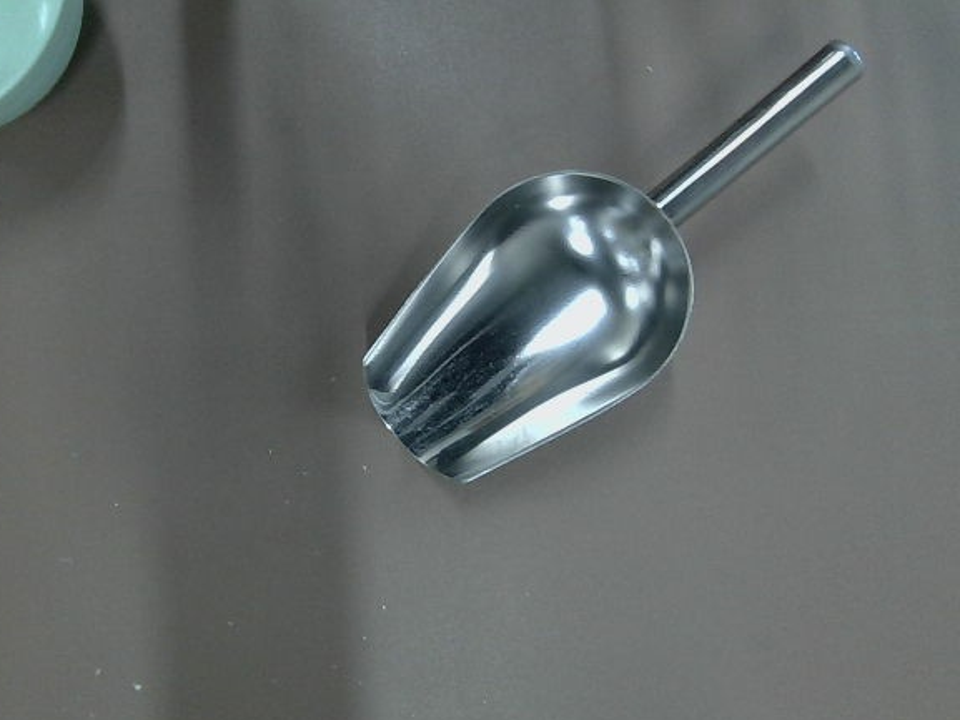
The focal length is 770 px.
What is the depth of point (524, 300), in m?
0.33
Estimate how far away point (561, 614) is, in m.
0.34
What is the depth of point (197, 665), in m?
0.35
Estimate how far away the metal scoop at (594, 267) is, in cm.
31.8
